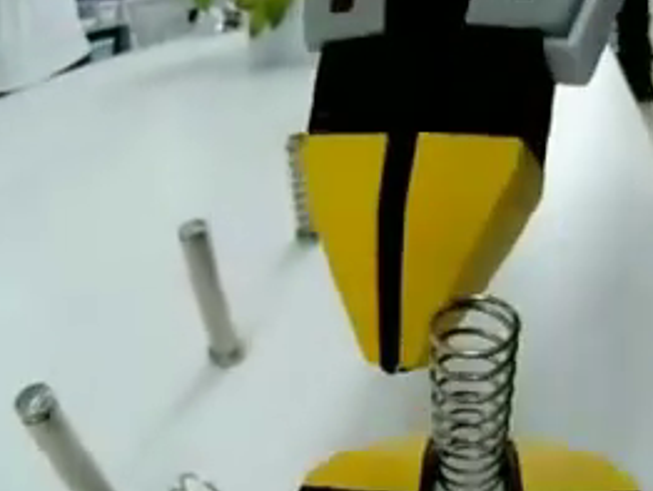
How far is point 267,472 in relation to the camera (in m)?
0.162

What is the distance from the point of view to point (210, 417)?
0.609ft

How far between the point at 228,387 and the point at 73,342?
9.1cm

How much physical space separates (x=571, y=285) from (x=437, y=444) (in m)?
0.160

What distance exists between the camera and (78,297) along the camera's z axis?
0.880ft

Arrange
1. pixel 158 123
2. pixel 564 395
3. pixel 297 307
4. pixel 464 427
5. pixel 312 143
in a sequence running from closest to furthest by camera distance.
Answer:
pixel 464 427 → pixel 312 143 → pixel 564 395 → pixel 297 307 → pixel 158 123

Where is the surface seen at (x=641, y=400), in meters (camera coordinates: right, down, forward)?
(0.107, 0.059, 0.158)

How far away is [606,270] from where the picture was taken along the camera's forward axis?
232 millimetres

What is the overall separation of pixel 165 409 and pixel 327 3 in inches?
6.03

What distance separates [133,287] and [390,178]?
8.12 inches

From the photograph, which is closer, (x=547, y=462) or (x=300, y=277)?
(x=547, y=462)

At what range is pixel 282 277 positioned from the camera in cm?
26.5

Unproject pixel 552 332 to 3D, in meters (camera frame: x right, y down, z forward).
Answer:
(0.090, 0.037, 0.200)

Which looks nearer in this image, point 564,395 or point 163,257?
point 564,395

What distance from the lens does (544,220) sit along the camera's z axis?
284 millimetres

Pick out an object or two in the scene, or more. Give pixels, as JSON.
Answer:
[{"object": "spring", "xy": [474, 390]}]

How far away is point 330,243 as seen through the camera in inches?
4.39

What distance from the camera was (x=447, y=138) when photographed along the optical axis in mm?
95
